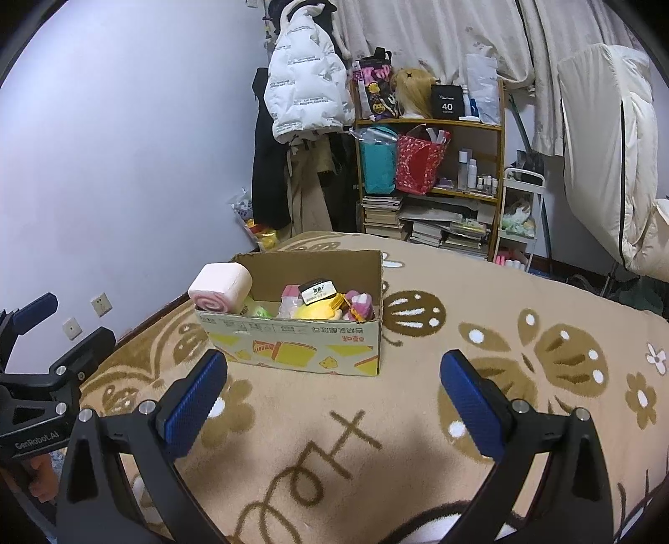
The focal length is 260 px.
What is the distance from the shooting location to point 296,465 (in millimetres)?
230

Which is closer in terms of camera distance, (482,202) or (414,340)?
(414,340)

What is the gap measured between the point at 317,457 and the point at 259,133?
49.98 inches

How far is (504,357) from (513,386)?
0.05 metres

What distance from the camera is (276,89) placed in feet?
2.63

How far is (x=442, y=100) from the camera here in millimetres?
838

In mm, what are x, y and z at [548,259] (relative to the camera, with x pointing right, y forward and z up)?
(1205, 1076, 101)

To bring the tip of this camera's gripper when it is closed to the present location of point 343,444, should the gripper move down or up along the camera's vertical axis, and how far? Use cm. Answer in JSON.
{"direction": "down", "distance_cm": 15.4}

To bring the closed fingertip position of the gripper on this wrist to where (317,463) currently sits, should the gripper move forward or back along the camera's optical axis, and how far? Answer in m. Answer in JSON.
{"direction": "forward", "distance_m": 0.102}

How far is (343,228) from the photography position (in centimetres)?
138.1

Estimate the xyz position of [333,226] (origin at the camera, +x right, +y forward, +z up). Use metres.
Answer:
(-0.003, 1.346, 0.267)

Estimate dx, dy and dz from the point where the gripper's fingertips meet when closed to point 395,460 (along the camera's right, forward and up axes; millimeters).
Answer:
(66, 95, -164)

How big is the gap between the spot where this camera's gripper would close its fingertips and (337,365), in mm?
206

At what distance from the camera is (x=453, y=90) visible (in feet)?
2.61

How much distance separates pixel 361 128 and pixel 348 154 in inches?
9.22

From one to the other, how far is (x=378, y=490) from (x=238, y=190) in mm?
1421

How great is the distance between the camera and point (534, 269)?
45.13 inches

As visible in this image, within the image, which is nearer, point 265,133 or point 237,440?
point 237,440

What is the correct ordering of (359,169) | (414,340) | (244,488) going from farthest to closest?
(359,169) > (414,340) > (244,488)

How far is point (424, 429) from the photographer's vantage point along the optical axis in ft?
0.82

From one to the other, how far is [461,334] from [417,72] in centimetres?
114.7

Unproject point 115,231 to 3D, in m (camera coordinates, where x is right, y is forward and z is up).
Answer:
(-0.956, 0.810, 0.201)

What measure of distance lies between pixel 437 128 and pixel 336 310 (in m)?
1.00

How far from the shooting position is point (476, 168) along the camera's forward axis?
1.01 meters

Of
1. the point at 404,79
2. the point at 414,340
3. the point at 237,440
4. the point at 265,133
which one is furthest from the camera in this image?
the point at 265,133

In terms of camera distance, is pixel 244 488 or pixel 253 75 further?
pixel 253 75

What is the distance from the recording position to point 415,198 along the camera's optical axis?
1192 millimetres
